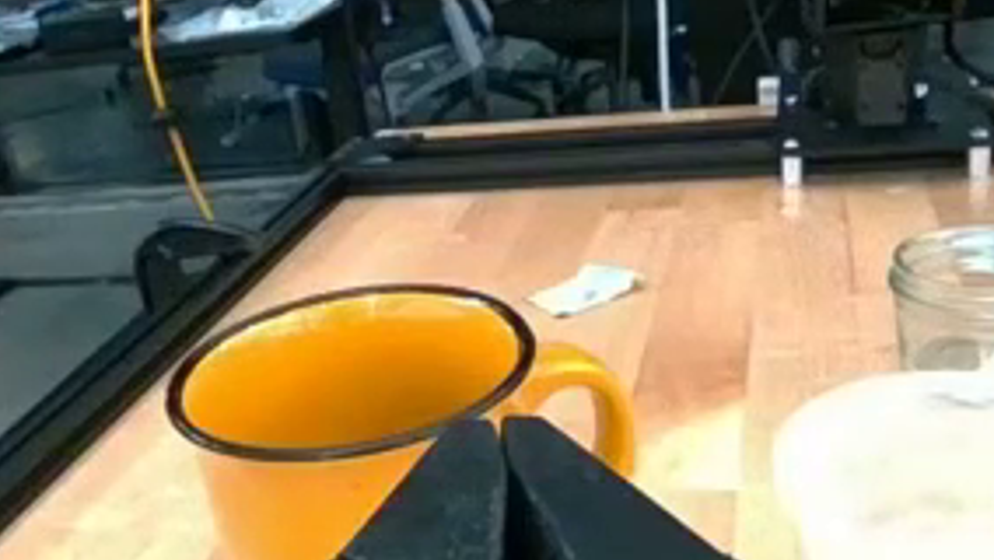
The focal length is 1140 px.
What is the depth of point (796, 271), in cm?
58.8
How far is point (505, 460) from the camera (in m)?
0.096
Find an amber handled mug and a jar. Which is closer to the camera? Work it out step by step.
Amber handled mug: at (330, 383), depth: about 38.8 cm
Jar: at (992, 285), depth: about 45.8 cm
Depths: 38.8 < 45.8
Closer: amber handled mug
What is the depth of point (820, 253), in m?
0.602
